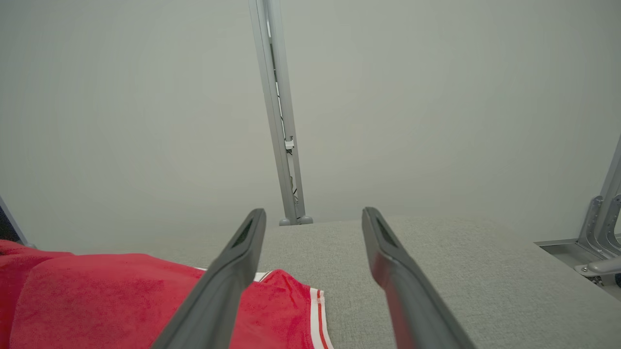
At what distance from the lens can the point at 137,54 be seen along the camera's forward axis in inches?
23.62

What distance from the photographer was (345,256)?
0.35 m

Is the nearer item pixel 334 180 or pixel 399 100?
pixel 399 100

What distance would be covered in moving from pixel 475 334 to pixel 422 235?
0.19 m

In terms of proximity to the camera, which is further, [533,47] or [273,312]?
[533,47]

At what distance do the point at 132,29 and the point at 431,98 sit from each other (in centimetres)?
78.9

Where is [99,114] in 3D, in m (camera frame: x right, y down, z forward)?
(-0.592, -0.224, 0.652)

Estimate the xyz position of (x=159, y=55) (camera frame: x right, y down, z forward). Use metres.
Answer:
(-0.386, -0.359, 0.601)

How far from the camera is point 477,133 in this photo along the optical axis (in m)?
0.66

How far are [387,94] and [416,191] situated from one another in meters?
0.30

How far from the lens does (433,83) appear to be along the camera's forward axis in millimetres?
621

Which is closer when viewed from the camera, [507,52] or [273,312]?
[273,312]

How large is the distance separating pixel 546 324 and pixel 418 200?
54.0cm

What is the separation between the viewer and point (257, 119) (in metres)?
0.66

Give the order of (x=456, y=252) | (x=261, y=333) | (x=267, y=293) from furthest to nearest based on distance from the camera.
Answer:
(x=456, y=252)
(x=267, y=293)
(x=261, y=333)

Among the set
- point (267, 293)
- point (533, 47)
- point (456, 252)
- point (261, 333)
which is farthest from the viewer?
point (533, 47)

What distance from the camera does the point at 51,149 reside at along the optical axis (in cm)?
68.6

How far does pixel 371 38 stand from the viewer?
0.59 m

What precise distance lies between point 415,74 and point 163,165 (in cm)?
75.0

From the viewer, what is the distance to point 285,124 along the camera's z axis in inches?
26.50

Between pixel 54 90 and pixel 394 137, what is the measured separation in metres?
0.95

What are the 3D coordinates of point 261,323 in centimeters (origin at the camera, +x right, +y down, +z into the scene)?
(-5.1, 13.5, 24.8)

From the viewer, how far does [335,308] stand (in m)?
0.26
